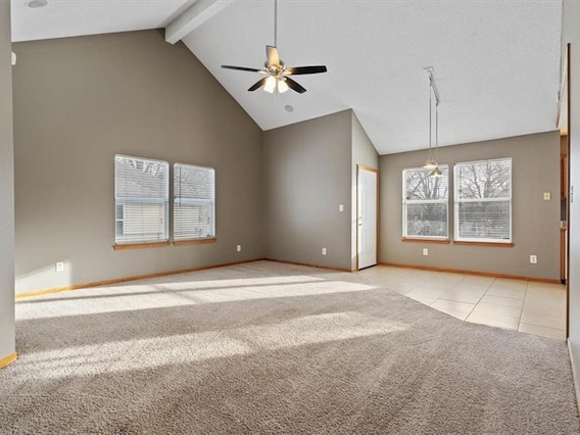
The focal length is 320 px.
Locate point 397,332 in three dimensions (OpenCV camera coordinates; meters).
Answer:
(1.04, 1.11, 3.08)

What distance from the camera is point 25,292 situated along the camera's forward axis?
176 inches

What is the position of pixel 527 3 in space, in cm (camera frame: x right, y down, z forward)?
(259, -234, 343)

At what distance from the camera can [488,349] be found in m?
2.66

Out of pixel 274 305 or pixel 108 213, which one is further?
pixel 108 213

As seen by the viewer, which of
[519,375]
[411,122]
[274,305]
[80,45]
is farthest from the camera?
[411,122]

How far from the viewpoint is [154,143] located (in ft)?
19.2

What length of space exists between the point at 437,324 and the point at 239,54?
18.1 feet

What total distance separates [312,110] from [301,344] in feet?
16.7

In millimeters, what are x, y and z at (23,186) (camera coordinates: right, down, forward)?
(-3552, -418, 4437)

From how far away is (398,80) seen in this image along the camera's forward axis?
5120 millimetres

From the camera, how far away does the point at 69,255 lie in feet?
16.0

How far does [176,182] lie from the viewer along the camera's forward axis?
244 inches

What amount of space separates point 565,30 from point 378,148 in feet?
13.5

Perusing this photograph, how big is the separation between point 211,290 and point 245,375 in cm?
266

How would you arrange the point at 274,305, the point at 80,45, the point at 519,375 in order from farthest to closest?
the point at 80,45
the point at 274,305
the point at 519,375

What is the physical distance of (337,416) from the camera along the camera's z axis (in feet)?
5.96

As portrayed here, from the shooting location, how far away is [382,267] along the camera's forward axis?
6.88m

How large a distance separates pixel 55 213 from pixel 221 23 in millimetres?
4040

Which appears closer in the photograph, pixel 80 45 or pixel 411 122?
pixel 80 45

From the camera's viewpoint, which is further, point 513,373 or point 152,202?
point 152,202

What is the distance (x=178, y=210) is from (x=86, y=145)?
1.84 meters

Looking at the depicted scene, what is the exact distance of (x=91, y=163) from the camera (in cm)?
509
